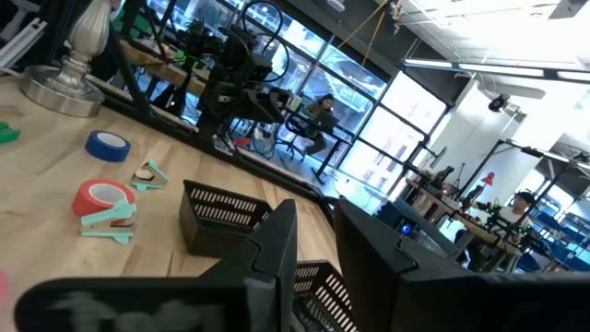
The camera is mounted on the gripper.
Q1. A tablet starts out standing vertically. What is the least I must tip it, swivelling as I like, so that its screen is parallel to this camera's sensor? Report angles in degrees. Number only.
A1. 13

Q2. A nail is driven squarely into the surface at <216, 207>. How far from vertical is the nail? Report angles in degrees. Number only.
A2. 77

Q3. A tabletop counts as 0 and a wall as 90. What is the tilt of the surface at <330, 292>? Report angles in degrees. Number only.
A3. 76

